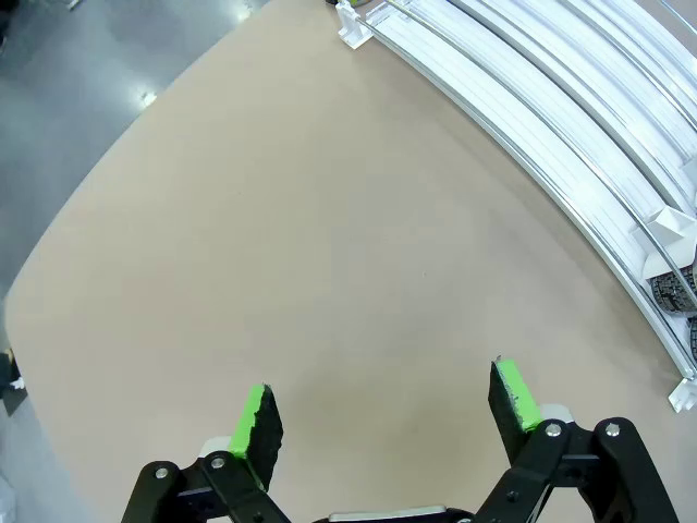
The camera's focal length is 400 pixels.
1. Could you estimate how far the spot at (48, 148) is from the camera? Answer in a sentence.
The z-distance from the camera to the spot at (48, 148) is 156.8 cm.
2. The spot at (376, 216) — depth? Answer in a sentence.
The estimated depth of the spot at (376, 216) from the camera is 25.4 cm.
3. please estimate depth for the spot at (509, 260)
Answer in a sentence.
The spot at (509, 260) has a depth from the camera of 23.4 cm.
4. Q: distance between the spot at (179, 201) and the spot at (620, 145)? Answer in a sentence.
The spot at (179, 201) and the spot at (620, 145) are 33.1 cm apart.
